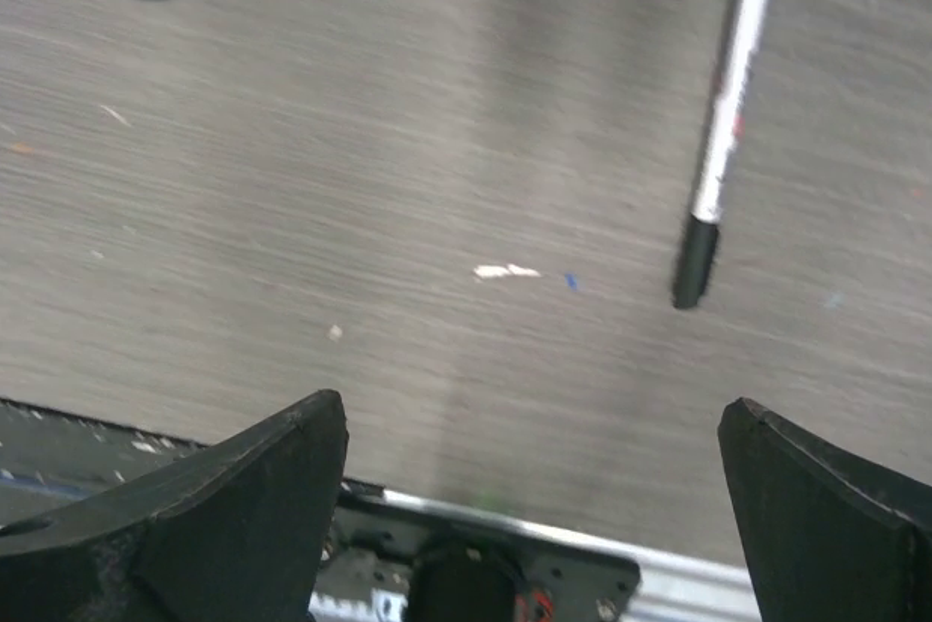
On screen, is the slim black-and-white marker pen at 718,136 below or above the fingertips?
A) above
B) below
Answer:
A
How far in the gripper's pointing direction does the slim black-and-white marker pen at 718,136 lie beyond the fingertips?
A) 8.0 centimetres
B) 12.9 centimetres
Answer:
B
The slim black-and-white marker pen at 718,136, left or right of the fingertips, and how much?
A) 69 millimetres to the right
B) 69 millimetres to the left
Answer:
A
